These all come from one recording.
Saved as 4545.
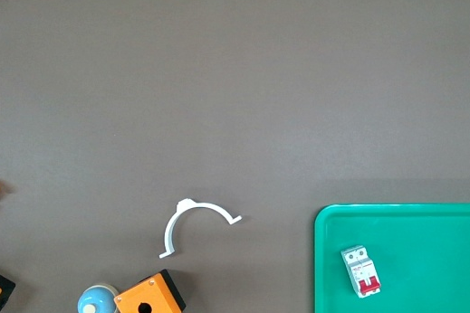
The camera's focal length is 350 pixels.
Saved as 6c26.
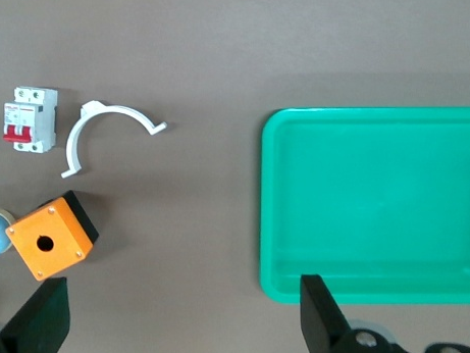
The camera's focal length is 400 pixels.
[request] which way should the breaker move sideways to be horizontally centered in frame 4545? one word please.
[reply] left
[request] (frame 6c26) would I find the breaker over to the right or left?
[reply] left
